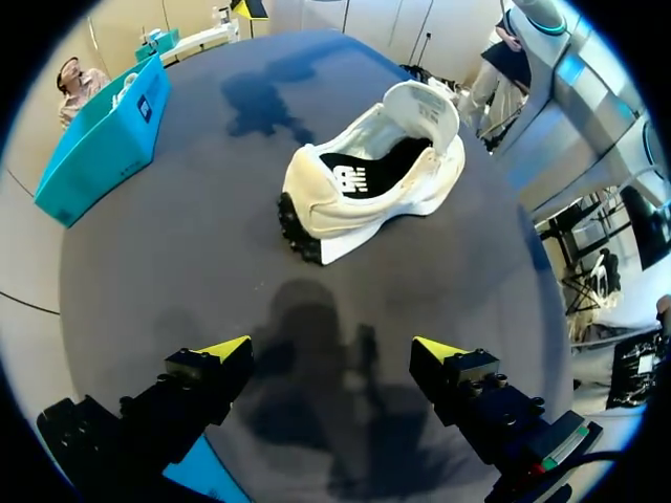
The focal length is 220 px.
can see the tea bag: false
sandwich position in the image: not found
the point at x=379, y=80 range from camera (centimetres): 39.5
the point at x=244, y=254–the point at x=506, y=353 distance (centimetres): 38.3
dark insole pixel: x=366, y=172
